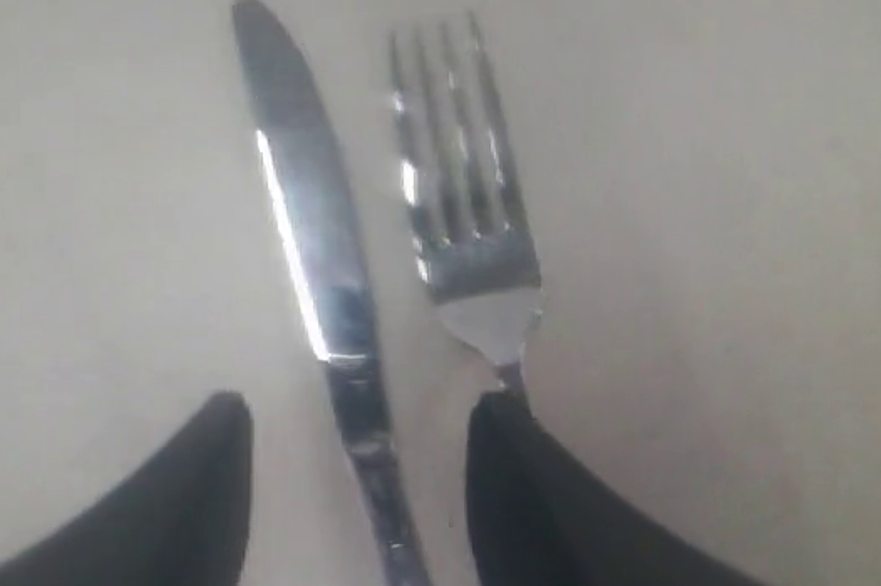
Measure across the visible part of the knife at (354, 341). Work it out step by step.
Real span ≈ 1.6 cm
Opposite edges: (313, 352), (378, 336)
Span in pixels = √((378 - 313)² + (352 - 336)²) = 67 px
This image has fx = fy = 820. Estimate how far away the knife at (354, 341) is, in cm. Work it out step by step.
Distance from the camera = focal length × real span / span in pixels = 820 × 1.6 / 67 = 19.6 cm
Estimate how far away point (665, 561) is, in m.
0.073
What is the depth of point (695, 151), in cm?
18.8
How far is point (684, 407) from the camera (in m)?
0.186
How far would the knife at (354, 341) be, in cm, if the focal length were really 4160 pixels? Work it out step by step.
Distance from the camera = focal length × real span / span in pixels = 4160 × 1.6 / 67 = 99.3 cm
